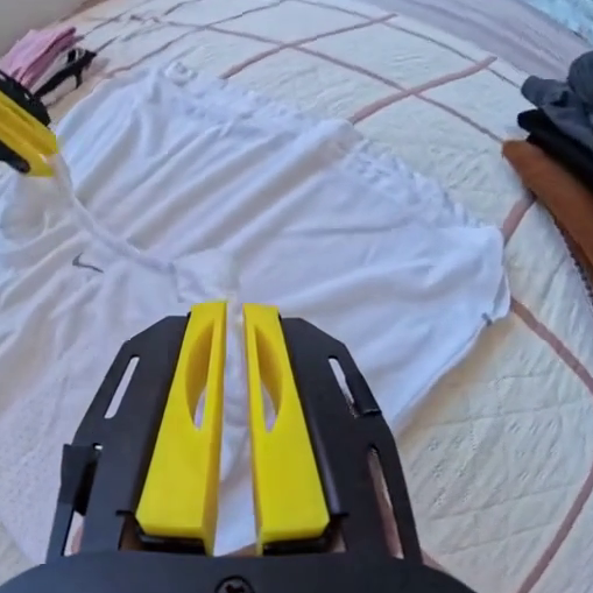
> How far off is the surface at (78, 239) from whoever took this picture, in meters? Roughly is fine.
Its depth is about 0.27 meters.
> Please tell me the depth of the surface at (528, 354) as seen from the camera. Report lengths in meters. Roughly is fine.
0.22 meters, roughly.
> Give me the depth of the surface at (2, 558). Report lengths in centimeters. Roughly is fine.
The depth is 14 centimeters.
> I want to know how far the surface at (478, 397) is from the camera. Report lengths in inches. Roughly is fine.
8 inches or so.
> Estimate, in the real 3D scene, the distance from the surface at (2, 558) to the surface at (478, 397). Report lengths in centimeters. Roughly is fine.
The distance is about 41 centimeters.
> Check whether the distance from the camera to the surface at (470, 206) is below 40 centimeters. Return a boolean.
true
